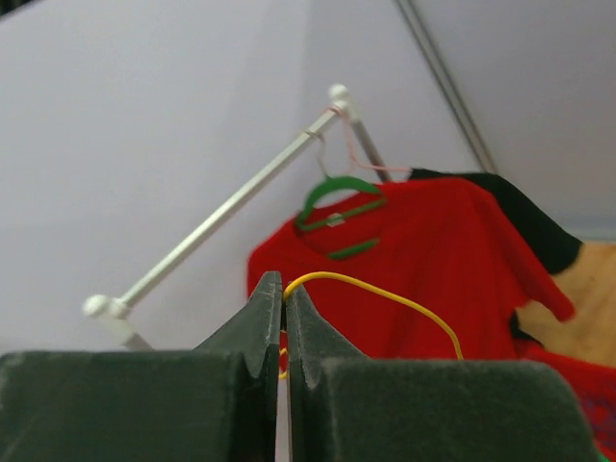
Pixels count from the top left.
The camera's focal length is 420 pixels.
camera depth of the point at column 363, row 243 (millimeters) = 691
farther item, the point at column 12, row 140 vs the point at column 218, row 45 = point at column 218, row 45
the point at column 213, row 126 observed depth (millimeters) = 732
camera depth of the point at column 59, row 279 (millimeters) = 618
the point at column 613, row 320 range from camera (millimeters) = 724
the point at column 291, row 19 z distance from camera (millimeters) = 799
